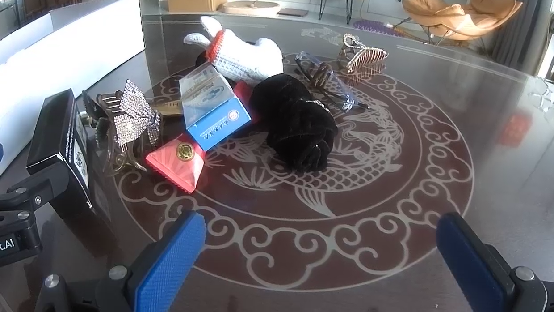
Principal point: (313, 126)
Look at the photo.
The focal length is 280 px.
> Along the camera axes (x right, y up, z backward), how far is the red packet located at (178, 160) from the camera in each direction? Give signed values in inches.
(-4.0, -0.8, -7.2)
